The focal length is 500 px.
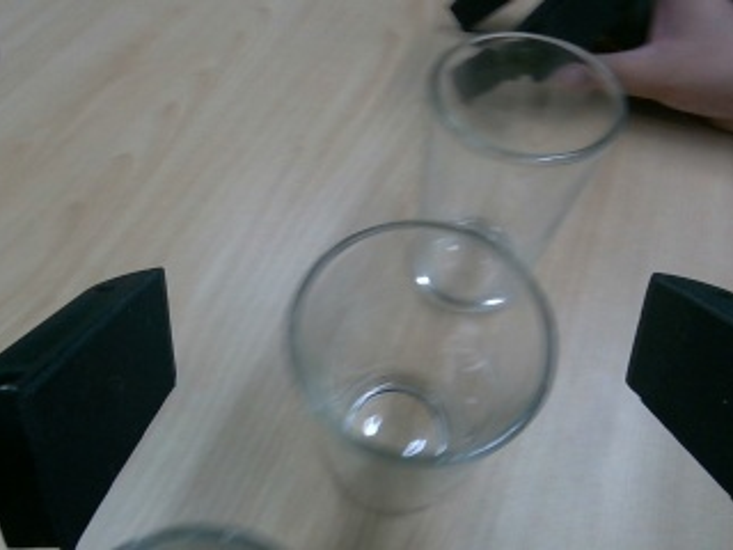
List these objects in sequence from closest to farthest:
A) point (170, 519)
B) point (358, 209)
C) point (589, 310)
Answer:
point (170, 519), point (589, 310), point (358, 209)

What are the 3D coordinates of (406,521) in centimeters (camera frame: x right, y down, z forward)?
(1.6, 9.6, 19.4)

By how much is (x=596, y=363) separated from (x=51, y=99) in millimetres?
362

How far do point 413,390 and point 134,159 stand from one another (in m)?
0.214

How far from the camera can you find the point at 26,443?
0.056 meters

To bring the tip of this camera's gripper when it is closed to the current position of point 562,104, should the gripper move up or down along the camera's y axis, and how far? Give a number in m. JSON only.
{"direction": "up", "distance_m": 0.072}

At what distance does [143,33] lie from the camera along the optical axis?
360 millimetres

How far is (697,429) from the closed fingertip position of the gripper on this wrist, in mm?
59

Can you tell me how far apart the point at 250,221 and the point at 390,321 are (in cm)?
12.8

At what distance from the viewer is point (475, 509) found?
0.196 meters

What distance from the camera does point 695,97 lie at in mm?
273

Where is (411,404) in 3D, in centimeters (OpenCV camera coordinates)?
(1.9, 5.6, 21.6)

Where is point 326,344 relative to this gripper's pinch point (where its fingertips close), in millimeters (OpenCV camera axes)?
(-19, 13, 31)

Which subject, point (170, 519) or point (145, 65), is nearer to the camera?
point (170, 519)

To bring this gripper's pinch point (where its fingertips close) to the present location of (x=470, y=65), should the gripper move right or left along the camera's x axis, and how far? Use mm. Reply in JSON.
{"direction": "right", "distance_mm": 32}

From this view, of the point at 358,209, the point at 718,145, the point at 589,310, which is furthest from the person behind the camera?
the point at 718,145

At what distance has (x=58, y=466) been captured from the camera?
61 millimetres

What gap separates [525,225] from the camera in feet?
0.596

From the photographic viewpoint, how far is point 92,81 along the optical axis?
33.2 cm

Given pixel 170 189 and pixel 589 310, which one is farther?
pixel 170 189

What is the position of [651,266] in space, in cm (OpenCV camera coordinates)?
(14.5, -0.4, 25.5)

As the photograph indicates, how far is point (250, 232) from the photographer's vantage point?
26.6 cm

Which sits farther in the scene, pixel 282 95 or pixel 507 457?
pixel 282 95

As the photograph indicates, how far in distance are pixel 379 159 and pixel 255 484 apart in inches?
7.38

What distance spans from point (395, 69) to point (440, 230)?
0.238 meters

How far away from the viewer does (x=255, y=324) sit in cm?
23.8
